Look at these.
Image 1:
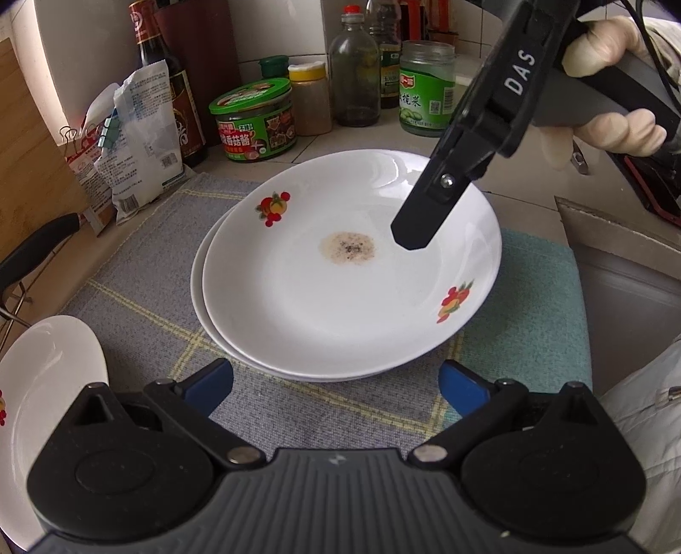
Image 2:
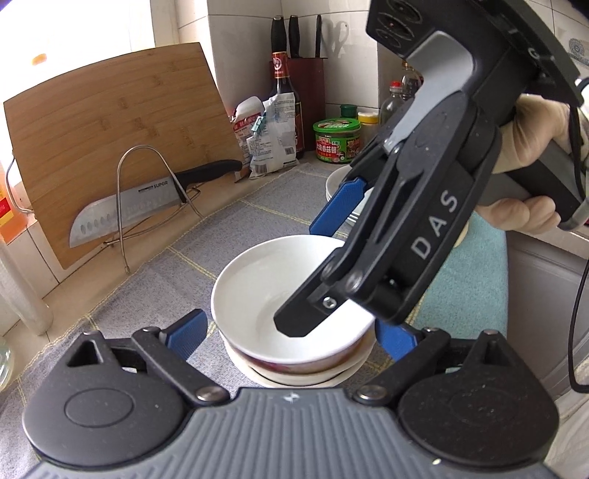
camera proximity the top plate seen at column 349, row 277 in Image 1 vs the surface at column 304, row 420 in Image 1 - The surface at column 304, row 420 in Image 1
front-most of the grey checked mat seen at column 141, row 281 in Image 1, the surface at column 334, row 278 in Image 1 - The surface at column 334, row 278 in Image 1
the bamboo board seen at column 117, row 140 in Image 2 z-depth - 30.1 centimeters
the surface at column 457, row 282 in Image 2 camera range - 27.0 centimeters
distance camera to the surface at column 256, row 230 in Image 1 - 20.6 centimeters
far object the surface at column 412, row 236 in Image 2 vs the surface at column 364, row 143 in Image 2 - The surface at column 364, row 143 in Image 2
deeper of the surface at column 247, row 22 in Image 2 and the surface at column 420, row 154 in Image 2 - The surface at column 247, row 22 in Image 2
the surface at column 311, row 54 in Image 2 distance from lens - 54.4 centimeters
